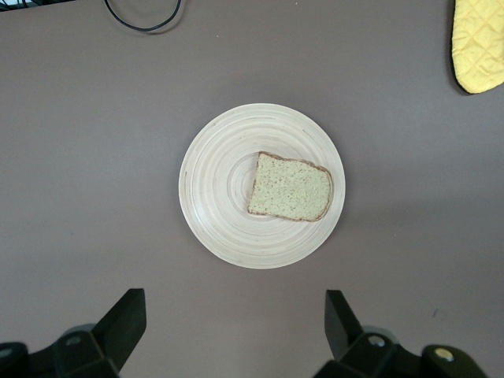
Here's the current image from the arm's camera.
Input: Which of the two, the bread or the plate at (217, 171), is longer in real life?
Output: plate
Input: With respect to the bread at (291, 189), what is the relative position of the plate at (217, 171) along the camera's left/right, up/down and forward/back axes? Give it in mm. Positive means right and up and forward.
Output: (-137, +34, +24)
